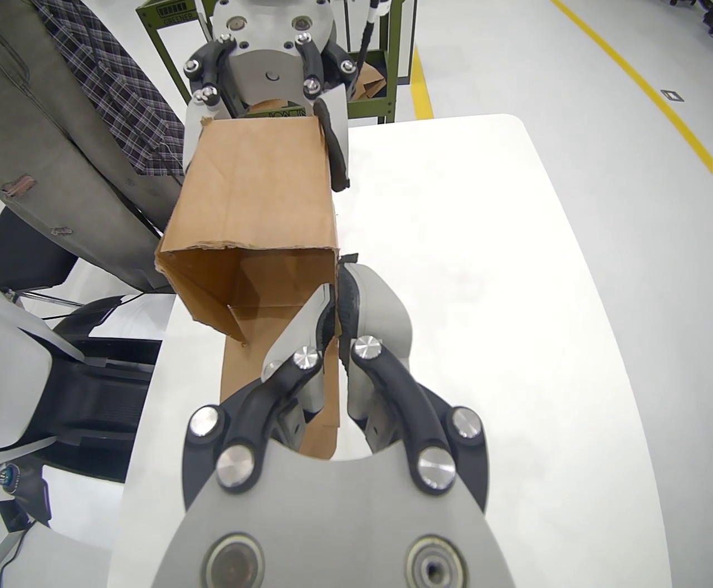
Which is the closer of the two, pixel [423, 156] or the green cart located at [167, 21]?
Answer:
pixel [423, 156]
From this vantage point, how far off is pixel [449, 40] in centimeters?
Answer:
roughly 159.6cm
What's the depth to the carton located at [255, 185] in centimeters?
Answer:
roughly 12.2cm
Identify whichever of pixel [131, 196] and pixel [258, 58] lies farther from the camera.
Answer:
pixel [131, 196]
